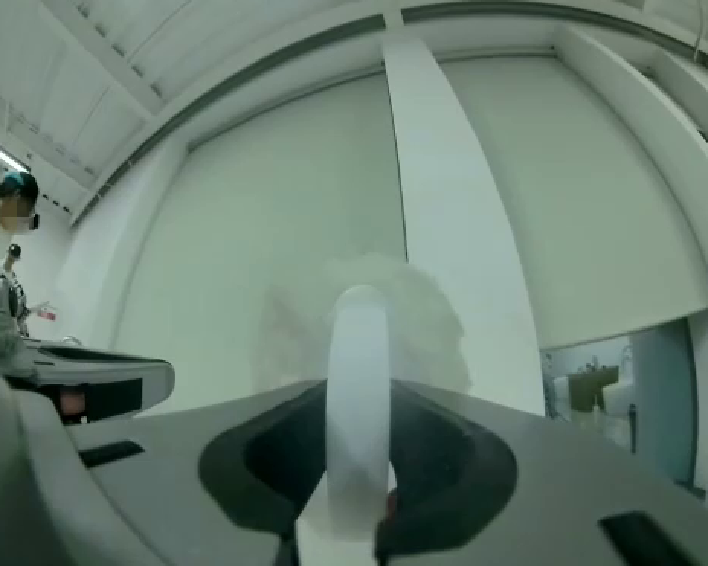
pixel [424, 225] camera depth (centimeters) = 42.2
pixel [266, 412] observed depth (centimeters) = 7.3
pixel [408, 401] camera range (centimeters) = 8.5
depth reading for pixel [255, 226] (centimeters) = 75.3
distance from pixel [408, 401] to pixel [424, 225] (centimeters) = 39.1
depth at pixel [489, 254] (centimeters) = 36.4
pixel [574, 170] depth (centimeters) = 46.2
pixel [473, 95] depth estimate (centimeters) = 62.9
